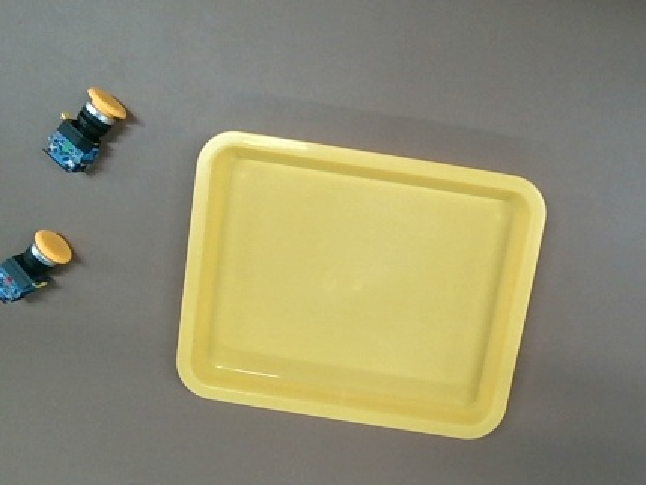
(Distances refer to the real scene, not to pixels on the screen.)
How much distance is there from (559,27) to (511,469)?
0.448m

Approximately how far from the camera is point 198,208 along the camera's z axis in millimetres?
572

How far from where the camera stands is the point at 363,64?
574mm

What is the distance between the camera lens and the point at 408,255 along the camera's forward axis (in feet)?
1.917

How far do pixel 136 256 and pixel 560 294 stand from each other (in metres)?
0.435

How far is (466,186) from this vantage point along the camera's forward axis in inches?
21.91

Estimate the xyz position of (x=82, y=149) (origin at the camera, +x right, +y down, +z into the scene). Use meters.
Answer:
(-0.229, -0.087, 0.584)

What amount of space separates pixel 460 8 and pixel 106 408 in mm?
545

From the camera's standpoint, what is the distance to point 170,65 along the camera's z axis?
1.949 feet

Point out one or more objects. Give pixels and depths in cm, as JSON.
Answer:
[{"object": "yellow tray", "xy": [360, 283], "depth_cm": 59.2}]

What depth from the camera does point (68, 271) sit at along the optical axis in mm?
623

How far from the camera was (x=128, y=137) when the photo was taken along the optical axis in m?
0.604

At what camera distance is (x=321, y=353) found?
0.602m

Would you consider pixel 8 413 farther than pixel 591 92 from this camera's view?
Yes

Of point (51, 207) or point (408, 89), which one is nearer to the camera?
point (408, 89)

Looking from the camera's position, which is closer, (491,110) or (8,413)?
(491,110)

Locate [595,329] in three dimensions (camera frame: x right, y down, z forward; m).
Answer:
(0.279, 0.088, 0.570)

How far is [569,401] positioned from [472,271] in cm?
17.3
